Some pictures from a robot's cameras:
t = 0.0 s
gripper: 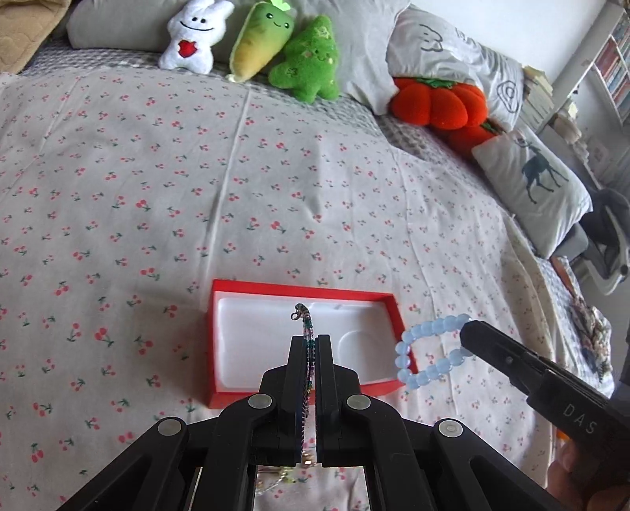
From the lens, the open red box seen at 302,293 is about 25.5 cm away.
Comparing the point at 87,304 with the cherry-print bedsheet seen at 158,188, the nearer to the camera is the point at 87,304.
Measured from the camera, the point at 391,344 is 26.9 cm away.
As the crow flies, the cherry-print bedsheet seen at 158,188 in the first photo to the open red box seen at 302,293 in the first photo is 21.2 cm.
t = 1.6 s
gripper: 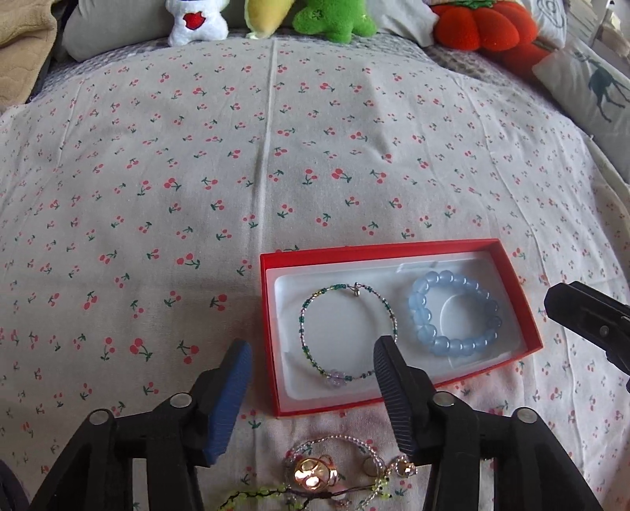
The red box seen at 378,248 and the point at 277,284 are 6.7 cm apart.
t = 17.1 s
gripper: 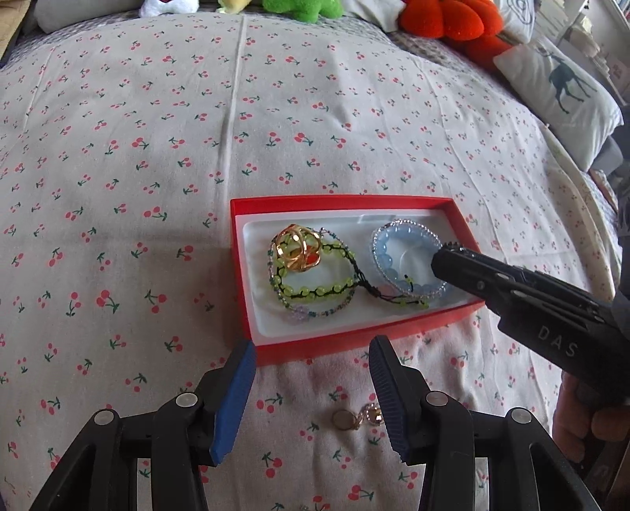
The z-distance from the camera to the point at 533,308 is 9.6 cm.
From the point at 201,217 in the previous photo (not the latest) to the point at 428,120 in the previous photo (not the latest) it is 30.2 cm.
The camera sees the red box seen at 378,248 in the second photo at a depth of 17.9 cm.
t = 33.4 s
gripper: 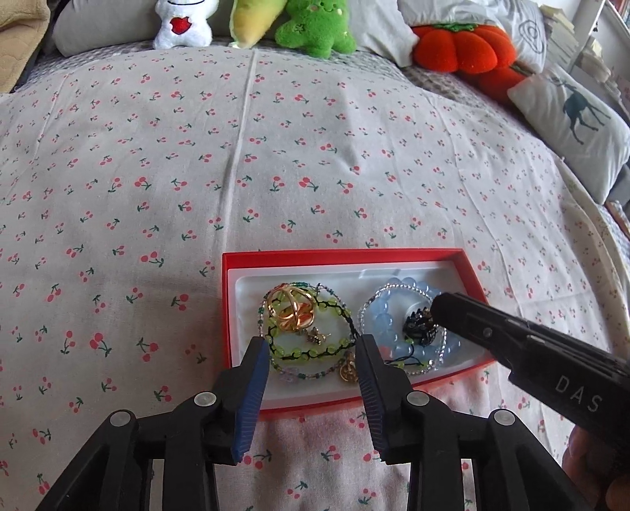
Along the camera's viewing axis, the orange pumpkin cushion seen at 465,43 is 50.3 cm out.
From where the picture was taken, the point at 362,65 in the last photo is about 49.7 cm away.
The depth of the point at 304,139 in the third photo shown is 26.3 cm.
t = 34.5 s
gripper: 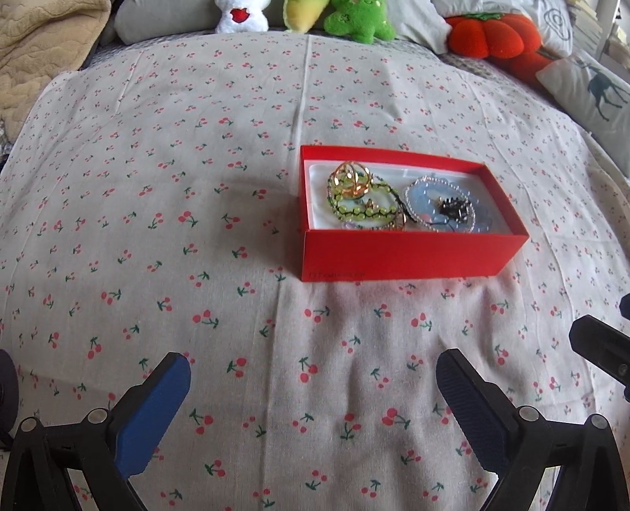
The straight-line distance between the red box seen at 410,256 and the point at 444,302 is 5.3 cm.
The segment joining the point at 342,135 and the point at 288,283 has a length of 19.3 cm.
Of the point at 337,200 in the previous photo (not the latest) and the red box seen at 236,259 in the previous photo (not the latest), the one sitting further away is the point at 337,200 in the previous photo (not the latest).
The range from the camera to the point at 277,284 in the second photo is 17.4 cm.
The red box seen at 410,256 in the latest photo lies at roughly 19.4 cm from the camera.
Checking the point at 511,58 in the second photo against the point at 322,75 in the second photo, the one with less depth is the point at 322,75 in the second photo.
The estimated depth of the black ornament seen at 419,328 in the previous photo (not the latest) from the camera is 17.5 cm.
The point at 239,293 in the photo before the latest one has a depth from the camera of 16.7 cm.
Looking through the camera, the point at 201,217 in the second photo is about 22.9 cm away.
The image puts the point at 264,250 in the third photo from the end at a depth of 17.3 cm.
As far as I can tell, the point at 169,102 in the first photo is 34.3 cm from the camera.
